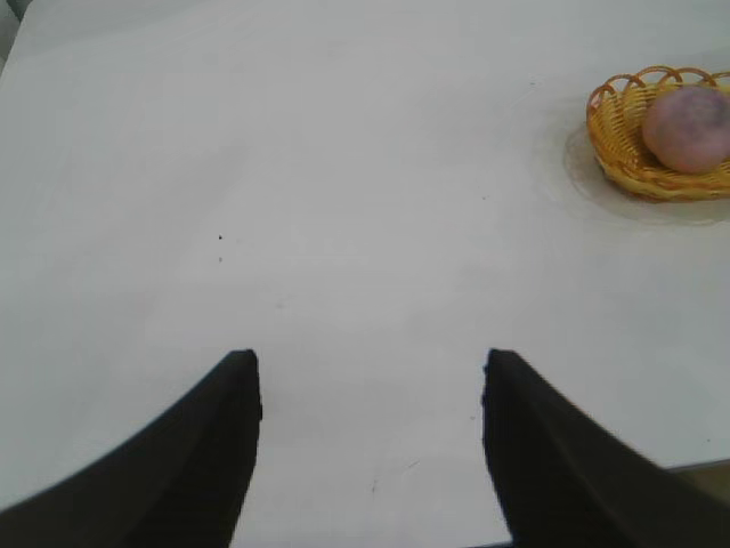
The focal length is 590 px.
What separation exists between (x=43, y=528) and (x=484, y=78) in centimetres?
53.0

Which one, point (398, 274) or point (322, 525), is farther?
point (398, 274)

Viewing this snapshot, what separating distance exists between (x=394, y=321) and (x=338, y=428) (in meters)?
0.081

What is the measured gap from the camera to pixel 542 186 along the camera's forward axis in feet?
1.520

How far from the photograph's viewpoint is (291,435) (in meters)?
0.358

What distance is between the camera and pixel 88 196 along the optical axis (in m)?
0.465

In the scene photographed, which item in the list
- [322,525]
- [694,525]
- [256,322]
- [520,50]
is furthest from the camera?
[520,50]

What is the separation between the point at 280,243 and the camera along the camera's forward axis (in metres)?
0.437

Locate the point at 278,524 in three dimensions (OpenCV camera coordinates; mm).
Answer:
(-52, 148, 330)

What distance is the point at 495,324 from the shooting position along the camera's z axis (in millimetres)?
396

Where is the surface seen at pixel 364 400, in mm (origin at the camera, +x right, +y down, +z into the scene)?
(-5, 88, 369)

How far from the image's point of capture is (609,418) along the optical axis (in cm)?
35.9

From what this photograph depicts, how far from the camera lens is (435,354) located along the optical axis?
1.263 feet

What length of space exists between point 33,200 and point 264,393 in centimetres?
25.3

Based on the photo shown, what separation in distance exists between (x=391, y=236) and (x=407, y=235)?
0.012 m

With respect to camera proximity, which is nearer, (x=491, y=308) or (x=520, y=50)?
(x=491, y=308)

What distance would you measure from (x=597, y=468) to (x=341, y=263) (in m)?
0.352

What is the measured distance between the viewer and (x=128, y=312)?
407 millimetres

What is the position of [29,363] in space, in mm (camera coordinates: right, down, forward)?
(-223, 68, 387)

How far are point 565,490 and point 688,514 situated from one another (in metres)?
0.016

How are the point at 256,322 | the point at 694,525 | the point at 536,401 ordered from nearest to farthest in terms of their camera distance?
the point at 694,525 < the point at 536,401 < the point at 256,322

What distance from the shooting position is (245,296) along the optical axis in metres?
0.412

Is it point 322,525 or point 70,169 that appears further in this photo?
point 70,169
